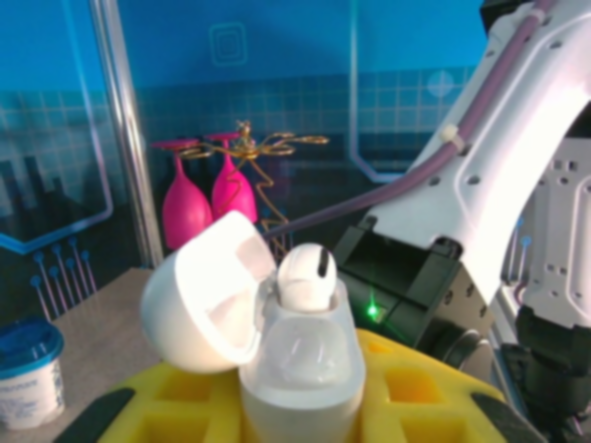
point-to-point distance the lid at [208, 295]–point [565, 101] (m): 0.22
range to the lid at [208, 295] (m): 0.06
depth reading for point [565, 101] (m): 0.19
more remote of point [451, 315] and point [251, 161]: point [251, 161]
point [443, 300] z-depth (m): 0.14
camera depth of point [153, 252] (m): 0.88
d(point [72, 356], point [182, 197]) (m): 0.30
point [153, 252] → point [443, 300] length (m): 0.84
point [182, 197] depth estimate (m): 0.57
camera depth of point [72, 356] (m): 0.56
